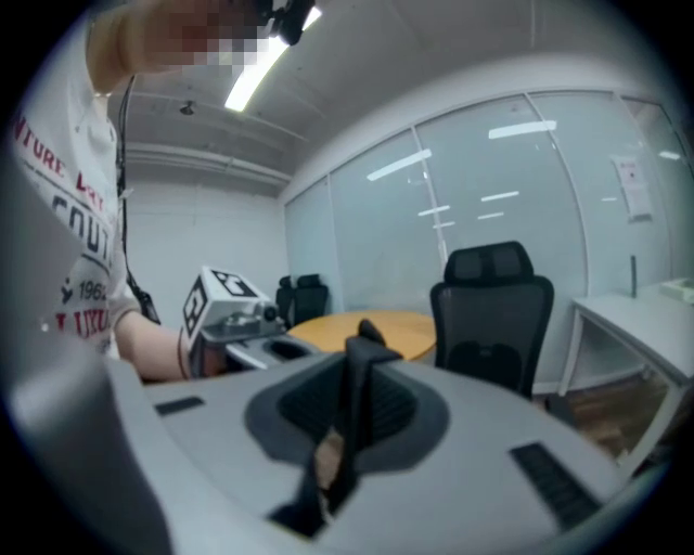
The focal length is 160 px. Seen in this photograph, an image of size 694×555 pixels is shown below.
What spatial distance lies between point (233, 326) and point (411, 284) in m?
1.30

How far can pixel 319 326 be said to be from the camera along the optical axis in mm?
1154

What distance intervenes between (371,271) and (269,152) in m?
2.79

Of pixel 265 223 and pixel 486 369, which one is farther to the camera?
pixel 265 223

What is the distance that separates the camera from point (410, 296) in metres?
1.29

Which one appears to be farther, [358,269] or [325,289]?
[325,289]

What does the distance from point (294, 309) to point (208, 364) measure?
1959mm

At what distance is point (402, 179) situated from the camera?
49.04 inches

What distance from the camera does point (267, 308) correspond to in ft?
0.56

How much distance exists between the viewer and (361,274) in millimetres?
1580

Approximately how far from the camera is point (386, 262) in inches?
55.48

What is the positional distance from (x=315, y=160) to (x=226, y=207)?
1.46 m

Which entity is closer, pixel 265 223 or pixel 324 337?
pixel 324 337

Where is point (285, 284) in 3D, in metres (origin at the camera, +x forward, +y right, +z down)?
(2.302, -0.935, 0.148)

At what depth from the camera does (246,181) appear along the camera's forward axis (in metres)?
2.20

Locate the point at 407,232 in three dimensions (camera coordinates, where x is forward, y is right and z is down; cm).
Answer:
(127.1, 46.8, -34.2)

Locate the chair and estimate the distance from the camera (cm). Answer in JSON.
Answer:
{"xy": [493, 309], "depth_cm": 53.9}

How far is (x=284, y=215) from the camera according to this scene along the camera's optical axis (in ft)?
8.09
